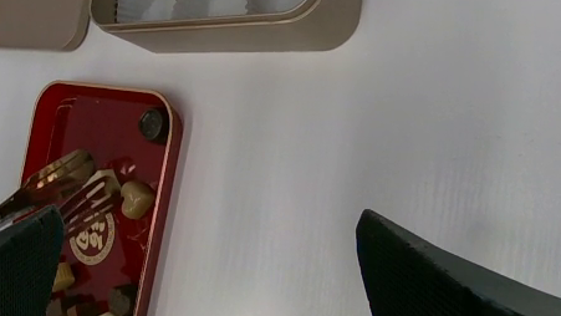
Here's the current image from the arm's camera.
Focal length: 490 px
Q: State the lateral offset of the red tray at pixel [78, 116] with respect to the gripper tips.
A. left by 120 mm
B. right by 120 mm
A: A
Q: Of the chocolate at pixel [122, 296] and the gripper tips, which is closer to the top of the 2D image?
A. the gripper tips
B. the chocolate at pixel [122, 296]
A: A
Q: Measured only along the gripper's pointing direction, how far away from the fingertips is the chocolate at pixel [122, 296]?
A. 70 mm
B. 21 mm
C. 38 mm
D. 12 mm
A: A
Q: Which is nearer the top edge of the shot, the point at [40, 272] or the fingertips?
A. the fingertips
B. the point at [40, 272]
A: A
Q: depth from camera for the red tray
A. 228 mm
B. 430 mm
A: B
